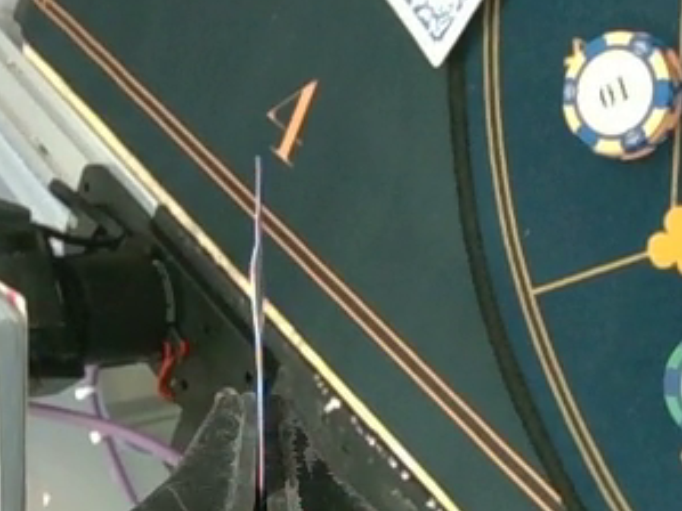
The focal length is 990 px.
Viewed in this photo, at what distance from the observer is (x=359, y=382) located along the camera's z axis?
18.30 inches

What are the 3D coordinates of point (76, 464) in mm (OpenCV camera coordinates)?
(-179, 141, 651)

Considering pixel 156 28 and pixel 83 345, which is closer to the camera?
pixel 83 345

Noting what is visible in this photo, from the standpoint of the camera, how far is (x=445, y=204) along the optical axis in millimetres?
420

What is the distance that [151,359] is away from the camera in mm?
554

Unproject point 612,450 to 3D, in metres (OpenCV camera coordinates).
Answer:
(0.099, 0.072, 0.368)

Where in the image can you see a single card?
(258, 306)

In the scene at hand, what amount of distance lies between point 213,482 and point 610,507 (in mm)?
299

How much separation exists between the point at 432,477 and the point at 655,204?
15.9 centimetres

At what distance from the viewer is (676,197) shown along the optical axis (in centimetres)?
34.5

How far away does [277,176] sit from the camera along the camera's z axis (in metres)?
0.495

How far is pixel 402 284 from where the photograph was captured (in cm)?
44.0

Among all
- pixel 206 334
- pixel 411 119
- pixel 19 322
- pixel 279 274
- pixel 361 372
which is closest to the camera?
pixel 19 322

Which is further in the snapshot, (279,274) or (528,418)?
(279,274)

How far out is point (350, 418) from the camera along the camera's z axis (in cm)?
47.0

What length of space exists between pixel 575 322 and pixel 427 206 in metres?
0.085

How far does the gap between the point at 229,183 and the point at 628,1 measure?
0.237 meters

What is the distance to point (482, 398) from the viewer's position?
0.413 metres
